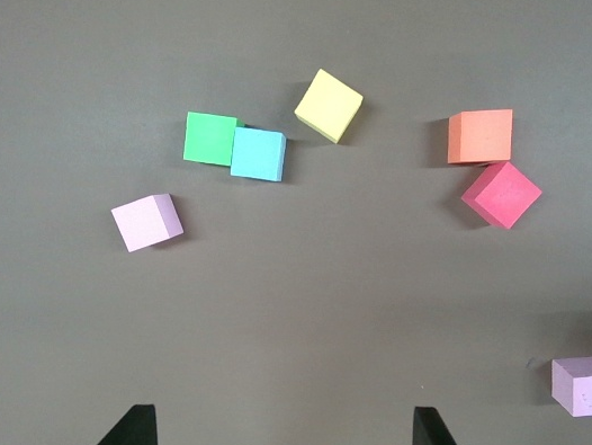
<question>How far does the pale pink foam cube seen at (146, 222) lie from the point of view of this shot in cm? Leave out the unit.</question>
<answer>56.8</answer>
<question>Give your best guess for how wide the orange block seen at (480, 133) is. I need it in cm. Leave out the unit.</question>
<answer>7.3</answer>
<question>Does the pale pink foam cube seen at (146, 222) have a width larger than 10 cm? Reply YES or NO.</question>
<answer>NO</answer>
